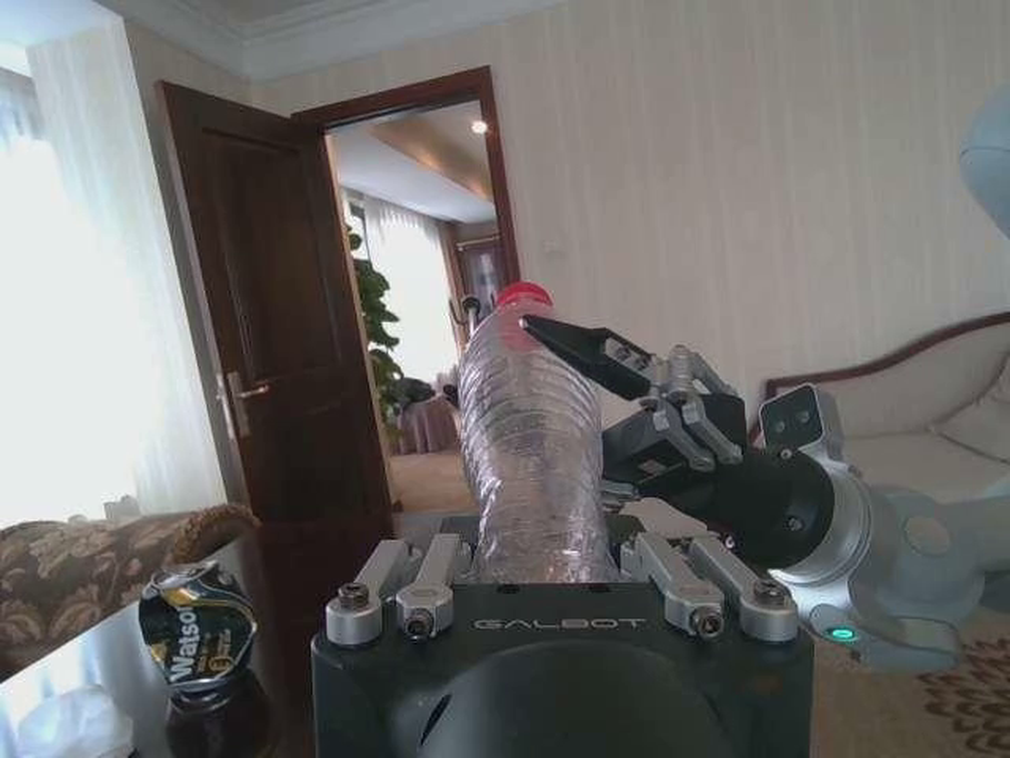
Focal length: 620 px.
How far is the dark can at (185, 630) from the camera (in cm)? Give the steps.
True size ≈ 9.2 cm
Edges: (151, 651), (244, 597)
Apparent size = √((244 − 151)² + (651 − 597)²) = 108 px
Depth = focal length × true size / apparent size = 620 × 9.2 / 108 = 52.8 cm
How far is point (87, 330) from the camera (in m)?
2.698
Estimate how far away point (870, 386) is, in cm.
235.1
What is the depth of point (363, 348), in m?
2.966
